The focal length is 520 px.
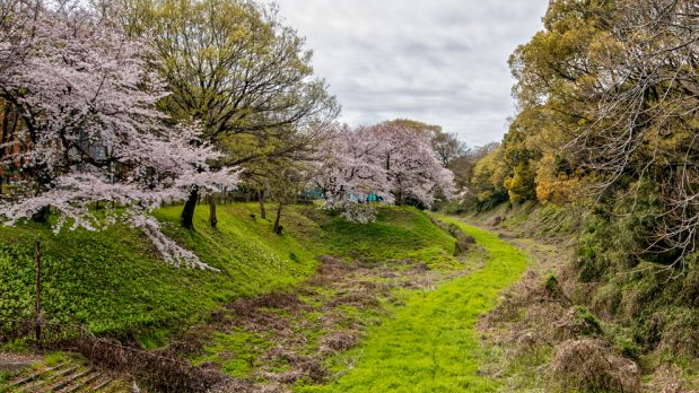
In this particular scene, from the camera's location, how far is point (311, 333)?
17.7m

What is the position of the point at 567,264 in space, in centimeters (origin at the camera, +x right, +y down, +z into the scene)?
(828, 257, 1848)

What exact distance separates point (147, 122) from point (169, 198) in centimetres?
403

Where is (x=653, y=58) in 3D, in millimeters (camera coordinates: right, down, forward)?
(3652, -1661, 5770)

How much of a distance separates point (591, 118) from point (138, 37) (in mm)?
17827

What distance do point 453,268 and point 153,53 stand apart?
18281 millimetres

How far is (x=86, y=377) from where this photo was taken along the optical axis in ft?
43.1

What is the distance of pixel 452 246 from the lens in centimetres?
3629

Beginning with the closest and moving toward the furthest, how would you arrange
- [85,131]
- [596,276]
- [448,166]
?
[596,276] → [85,131] → [448,166]

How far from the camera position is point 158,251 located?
2107 centimetres

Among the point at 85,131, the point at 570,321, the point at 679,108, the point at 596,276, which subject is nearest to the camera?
the point at 679,108

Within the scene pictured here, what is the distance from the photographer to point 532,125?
20.9 meters

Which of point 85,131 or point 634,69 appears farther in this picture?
point 85,131

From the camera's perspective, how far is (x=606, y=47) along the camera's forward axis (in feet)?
43.1

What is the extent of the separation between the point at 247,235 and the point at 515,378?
1941cm

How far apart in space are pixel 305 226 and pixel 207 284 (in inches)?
609

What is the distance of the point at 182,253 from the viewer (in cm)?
1850

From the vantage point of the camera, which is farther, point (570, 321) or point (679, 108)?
point (570, 321)

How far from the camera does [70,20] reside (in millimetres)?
19763

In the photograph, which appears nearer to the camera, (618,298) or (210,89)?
(618,298)

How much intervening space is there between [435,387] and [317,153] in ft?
53.2

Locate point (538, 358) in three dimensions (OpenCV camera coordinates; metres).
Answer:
(4.89, 4.16, 12.64)

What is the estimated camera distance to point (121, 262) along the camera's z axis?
62.9 ft
